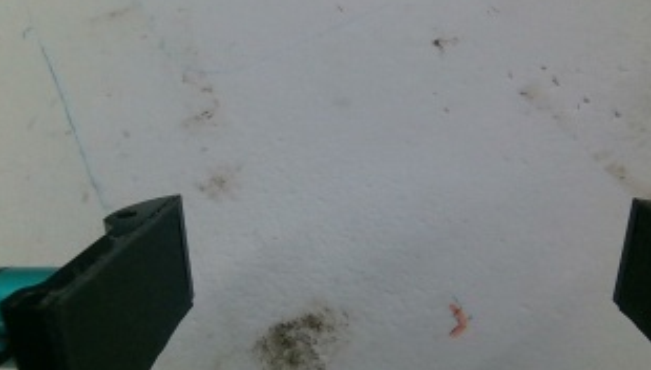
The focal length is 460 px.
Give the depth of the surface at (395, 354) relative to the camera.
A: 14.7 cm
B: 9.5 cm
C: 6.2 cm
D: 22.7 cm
A
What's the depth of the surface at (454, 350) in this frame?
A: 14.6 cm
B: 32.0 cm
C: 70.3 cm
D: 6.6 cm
A
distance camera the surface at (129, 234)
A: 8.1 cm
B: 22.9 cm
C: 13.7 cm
A
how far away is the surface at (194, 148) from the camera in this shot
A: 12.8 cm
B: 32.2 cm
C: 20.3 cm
C
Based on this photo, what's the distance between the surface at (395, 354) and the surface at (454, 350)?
1.9 cm
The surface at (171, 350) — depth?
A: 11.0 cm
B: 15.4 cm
B
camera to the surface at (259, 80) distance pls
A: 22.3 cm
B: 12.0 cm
A
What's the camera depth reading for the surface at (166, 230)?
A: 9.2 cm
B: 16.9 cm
A
